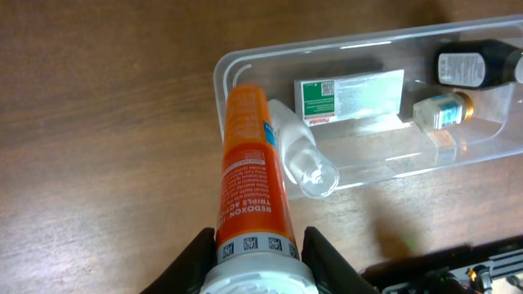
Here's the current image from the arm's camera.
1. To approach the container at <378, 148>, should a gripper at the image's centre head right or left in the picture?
right
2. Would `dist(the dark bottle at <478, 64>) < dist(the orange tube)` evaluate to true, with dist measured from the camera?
no
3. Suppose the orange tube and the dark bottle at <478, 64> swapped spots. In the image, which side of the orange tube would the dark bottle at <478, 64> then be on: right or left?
left
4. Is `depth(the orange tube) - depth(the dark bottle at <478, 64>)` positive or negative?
negative
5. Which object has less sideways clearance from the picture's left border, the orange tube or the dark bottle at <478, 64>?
the orange tube
